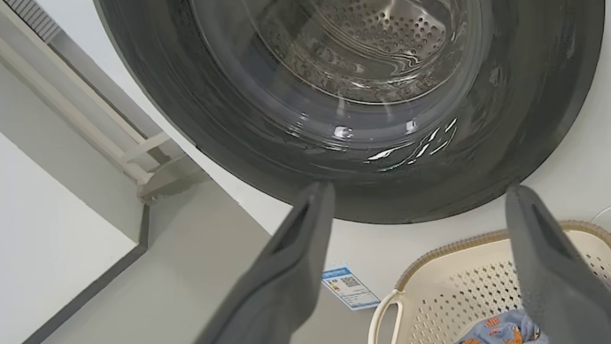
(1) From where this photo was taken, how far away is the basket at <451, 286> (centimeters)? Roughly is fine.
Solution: 58 centimeters
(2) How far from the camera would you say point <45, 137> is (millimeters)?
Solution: 1615 millimeters
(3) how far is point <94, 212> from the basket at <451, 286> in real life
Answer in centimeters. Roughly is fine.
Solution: 132 centimeters
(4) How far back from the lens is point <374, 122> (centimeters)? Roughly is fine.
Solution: 50 centimeters
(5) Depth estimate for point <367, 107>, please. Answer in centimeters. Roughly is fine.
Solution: 50 centimeters
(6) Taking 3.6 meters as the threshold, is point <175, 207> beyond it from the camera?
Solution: no
